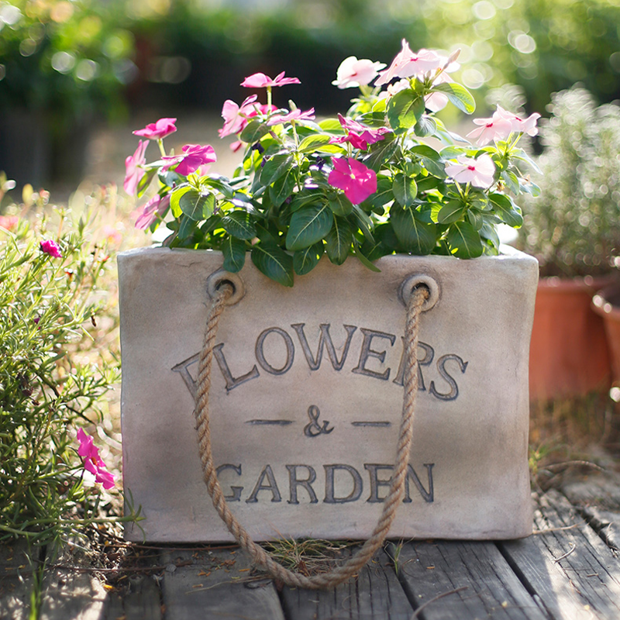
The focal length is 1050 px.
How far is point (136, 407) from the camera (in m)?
0.796
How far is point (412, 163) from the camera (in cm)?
78.4
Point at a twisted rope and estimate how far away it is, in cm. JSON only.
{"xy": [397, 474], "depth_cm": 74.1}
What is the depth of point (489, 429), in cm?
80.7
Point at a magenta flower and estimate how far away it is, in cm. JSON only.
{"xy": [94, 460], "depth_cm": 78.0}
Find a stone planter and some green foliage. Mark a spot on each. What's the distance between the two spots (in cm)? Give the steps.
Stone planter: pixel (329, 397), depth ~ 80.0 cm
Green foliage: pixel (349, 181), depth ~ 74.7 cm
Gap across the image ~ 15.8 cm
Depth gap = 80.0 - 74.7 = 5.3 cm
Distance = sqrt(gap across the image**2 + depth gap**2) = sqrt(15.8**2 + 5.3**2) = 16.7 cm
